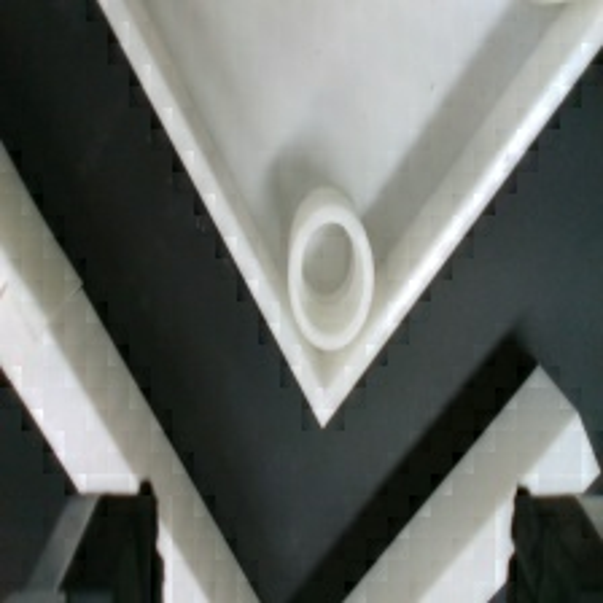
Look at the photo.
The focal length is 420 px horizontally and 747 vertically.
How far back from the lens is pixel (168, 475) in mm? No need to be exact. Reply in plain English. Relative to the camera, pixel (168, 475) sits at a depth of 190 millimeters.
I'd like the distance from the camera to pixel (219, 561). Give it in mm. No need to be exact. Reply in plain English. The range from the camera to pixel (219, 561) is 201 millimeters.
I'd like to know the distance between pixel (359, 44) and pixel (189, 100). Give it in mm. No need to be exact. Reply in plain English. As the crow flies, pixel (359, 44) to pixel (189, 100) is 71 millimeters.
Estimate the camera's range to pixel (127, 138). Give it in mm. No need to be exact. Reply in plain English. Pixel (127, 138) has a depth from the camera of 179 millimeters.
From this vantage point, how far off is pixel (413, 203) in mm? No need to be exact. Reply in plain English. By my estimate, pixel (413, 203) is 189 millimeters from the camera.
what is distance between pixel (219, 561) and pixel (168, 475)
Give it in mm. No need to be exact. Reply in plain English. The Euclidean distance from pixel (219, 561) to pixel (168, 475) measures 34 millimeters.
